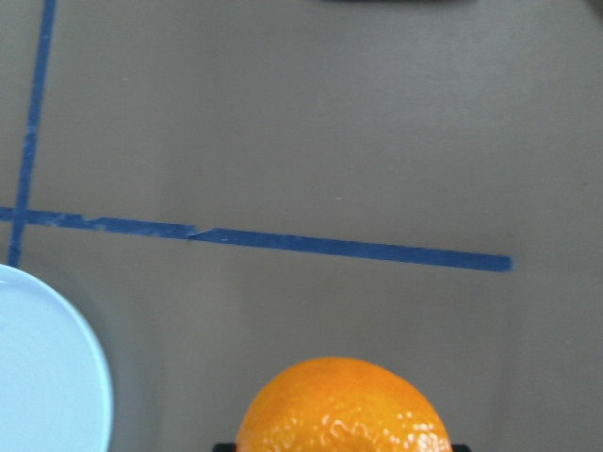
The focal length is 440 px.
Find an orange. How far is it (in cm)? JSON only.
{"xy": [327, 404], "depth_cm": 13.9}
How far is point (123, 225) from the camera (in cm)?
29.3
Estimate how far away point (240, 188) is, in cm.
28.7
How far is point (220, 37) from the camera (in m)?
0.299
